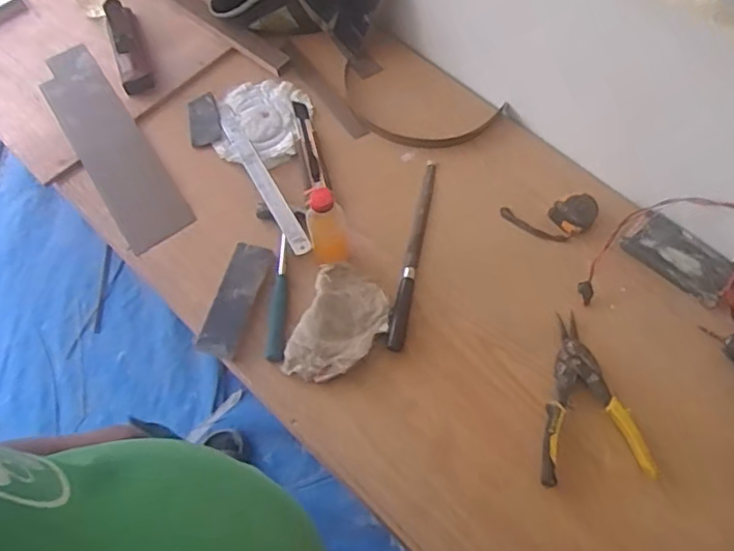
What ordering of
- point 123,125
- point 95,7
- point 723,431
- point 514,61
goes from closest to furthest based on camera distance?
point 723,431
point 514,61
point 123,125
point 95,7

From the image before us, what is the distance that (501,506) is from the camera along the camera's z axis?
30.96 inches

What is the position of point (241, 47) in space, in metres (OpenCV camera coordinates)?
(-0.229, -0.415, 1.149)

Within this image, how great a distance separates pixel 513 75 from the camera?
3.267 ft

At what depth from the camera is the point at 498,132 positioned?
41.21 inches

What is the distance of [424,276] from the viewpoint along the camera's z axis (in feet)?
3.062

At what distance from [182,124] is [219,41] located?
0.192m

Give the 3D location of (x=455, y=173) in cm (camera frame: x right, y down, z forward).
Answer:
(14.2, -16.4, 101.5)

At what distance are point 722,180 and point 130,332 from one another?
1.360 meters

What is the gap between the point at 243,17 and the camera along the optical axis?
1.109 meters

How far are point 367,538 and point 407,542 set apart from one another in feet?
2.039

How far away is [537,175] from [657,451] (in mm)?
431

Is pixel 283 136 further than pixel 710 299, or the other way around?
pixel 283 136

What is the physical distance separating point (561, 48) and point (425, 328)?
444 millimetres

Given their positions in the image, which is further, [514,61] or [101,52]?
[101,52]

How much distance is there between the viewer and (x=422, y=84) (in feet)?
3.643

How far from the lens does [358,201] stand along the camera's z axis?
1.015m

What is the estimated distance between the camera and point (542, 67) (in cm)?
95.1

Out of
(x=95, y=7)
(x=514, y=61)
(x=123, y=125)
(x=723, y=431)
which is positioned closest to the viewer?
(x=723, y=431)

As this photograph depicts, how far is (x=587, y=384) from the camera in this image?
2.751ft

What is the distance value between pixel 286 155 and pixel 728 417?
29.46 inches

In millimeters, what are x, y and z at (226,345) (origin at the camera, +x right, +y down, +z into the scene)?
(-198, 99, 892)

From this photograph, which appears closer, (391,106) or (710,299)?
(710,299)
